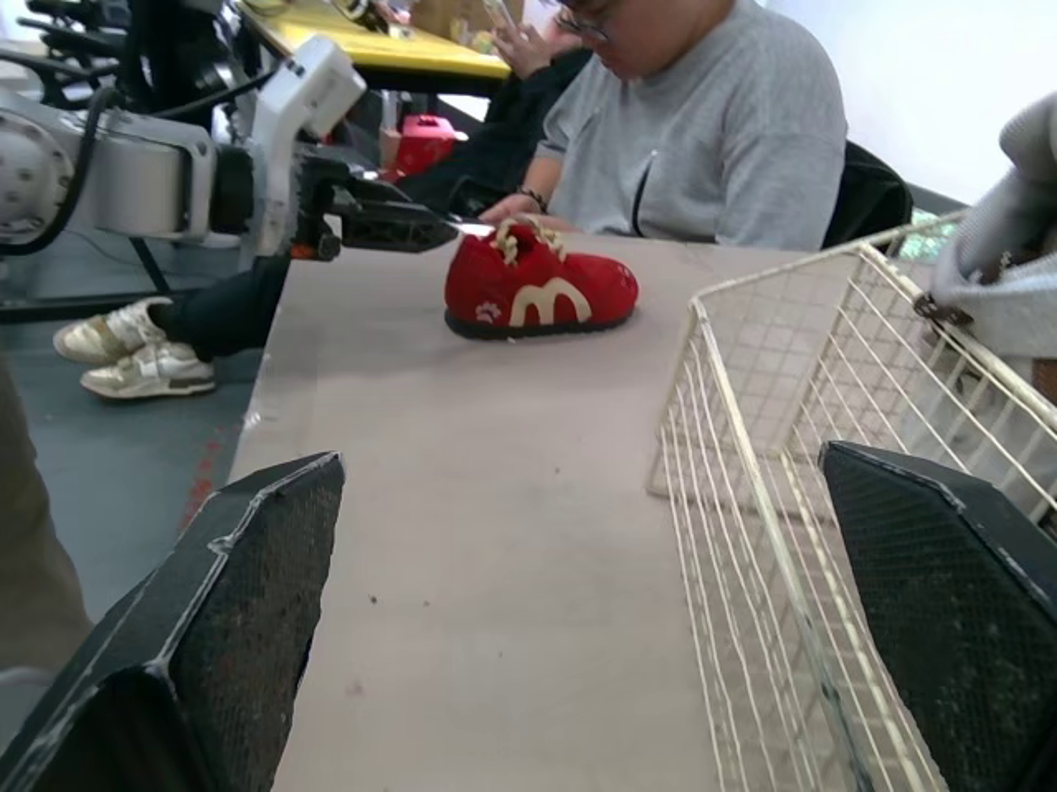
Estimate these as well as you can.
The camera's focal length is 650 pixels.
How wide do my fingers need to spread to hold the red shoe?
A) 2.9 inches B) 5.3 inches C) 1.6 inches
A)
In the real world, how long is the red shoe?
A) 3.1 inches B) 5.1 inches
B)
